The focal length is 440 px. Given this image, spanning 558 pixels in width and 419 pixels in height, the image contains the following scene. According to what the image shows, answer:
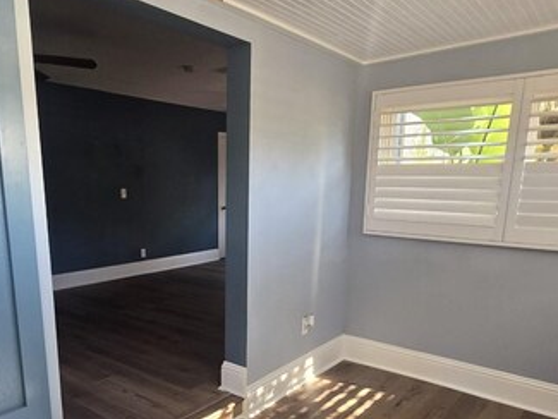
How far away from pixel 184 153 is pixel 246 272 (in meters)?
4.37

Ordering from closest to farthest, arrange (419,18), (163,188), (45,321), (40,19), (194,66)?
1. (45,321)
2. (419,18)
3. (40,19)
4. (194,66)
5. (163,188)

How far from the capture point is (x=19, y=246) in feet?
4.75

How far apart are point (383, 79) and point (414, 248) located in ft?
3.83

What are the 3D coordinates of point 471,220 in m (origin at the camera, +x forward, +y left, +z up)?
(2.95, -1.19, -0.10)

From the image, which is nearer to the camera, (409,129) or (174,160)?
(409,129)

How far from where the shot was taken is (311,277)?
303 centimetres

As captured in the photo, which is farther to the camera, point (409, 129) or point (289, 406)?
point (409, 129)

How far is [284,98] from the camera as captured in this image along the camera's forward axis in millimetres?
2685

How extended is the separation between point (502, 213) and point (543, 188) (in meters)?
0.24

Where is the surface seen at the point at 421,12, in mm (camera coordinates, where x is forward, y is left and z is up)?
(2451, -674, 925)

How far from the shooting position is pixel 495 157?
2900mm

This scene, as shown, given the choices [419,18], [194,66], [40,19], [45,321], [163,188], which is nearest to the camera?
[45,321]

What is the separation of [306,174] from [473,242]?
114cm

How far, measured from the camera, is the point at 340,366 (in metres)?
3.32

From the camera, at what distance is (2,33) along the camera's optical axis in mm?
1435

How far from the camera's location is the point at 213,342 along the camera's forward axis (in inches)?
132

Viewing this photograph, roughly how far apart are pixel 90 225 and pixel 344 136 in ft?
11.2

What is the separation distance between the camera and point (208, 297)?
466cm

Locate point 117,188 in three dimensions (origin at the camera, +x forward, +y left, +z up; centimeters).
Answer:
(556, 207, 24)

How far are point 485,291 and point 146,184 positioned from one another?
443 cm

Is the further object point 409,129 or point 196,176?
point 196,176

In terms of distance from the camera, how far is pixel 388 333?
3.28 m
